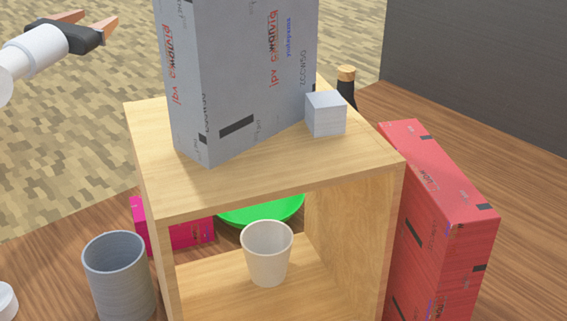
How much greater is the camera distance to the cup seen at 267,243 than to the block seen at 325,113, in millimeters? Tell me briefly.

242 millimetres behind.

In three-dimensional space, how far apart are the cup seen at 267,243 and the mug seen at 123,285, in millimeters? Tell me briefly.

Best guess: 221 millimetres.

I need to know which of the surface at 152,154 and the surface at 89,172 is farther from the camera. Answer in a sentence.

The more distant is the surface at 89,172.

